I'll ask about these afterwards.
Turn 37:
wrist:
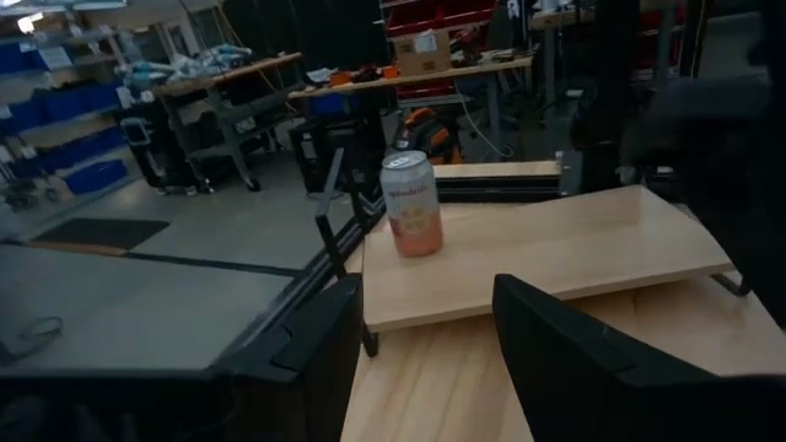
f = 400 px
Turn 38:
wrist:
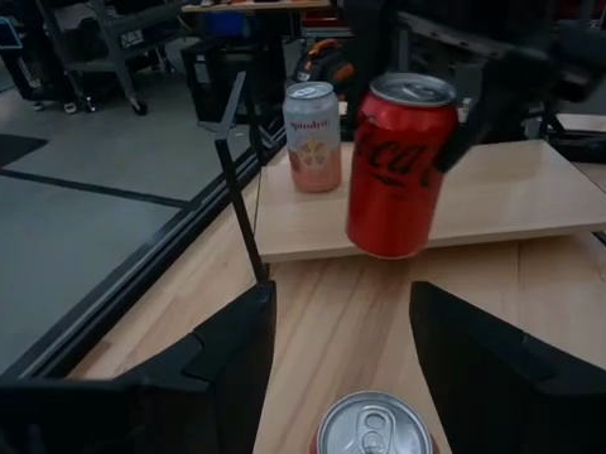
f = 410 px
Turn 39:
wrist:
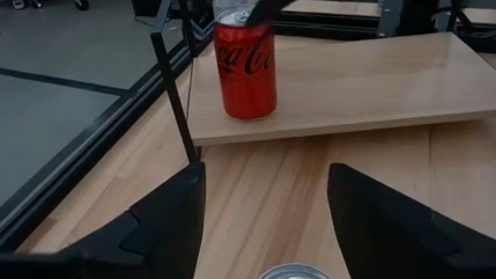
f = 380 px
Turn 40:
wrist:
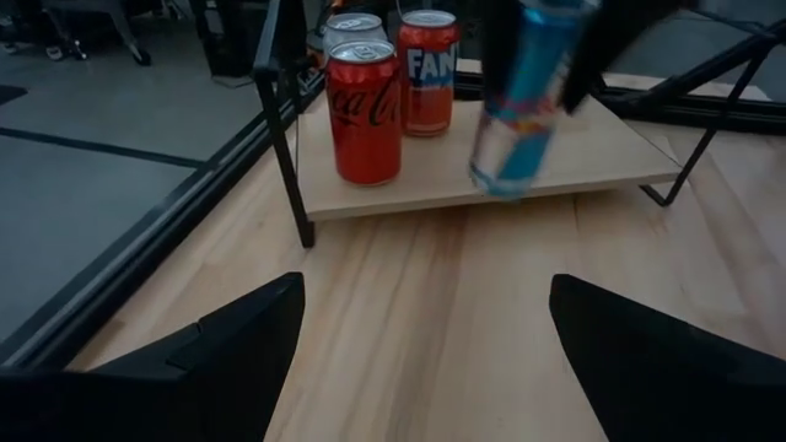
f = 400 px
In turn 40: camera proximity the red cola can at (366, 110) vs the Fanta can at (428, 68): The red cola can
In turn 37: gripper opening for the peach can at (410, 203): 2.5 inches
